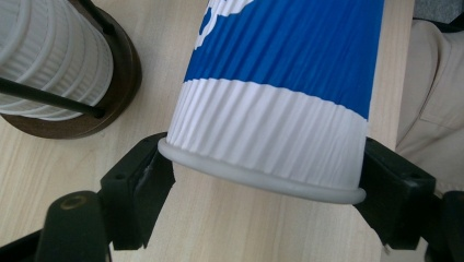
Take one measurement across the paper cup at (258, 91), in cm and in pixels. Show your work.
Actual size ≈ 5.5 cm
Edges: (183, 85), (369, 102)
Size in pixels = sqrt((369 - 183)^2 + (102 - 85)^2) = 187 px
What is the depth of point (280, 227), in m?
0.184
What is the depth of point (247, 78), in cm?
6.1
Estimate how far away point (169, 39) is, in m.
0.193
